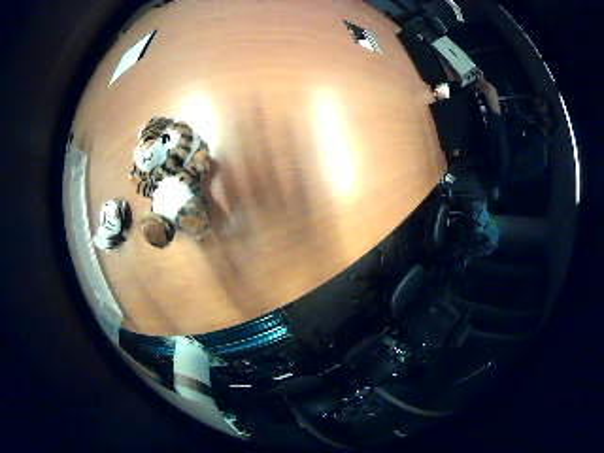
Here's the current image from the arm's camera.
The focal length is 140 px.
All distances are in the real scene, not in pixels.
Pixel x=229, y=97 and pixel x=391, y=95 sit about 49.0 cm from each other.
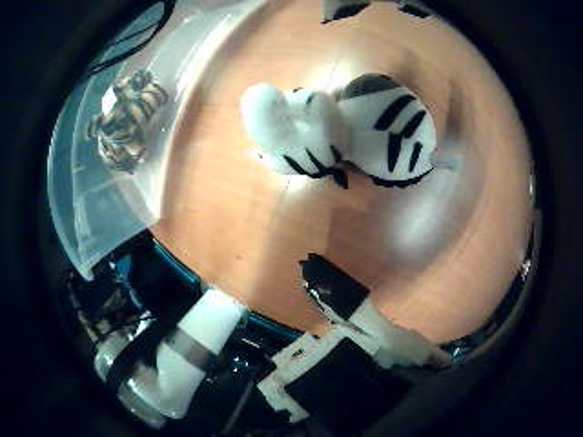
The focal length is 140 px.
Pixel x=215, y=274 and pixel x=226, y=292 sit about 4.2 cm from each other.
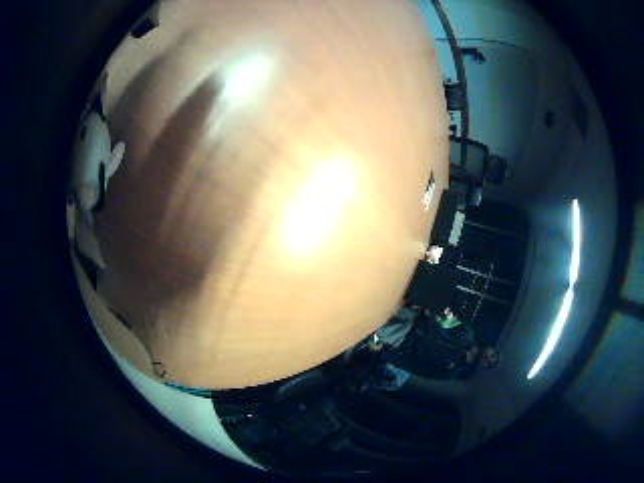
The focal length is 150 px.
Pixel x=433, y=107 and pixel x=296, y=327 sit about 83.1 cm from each other.
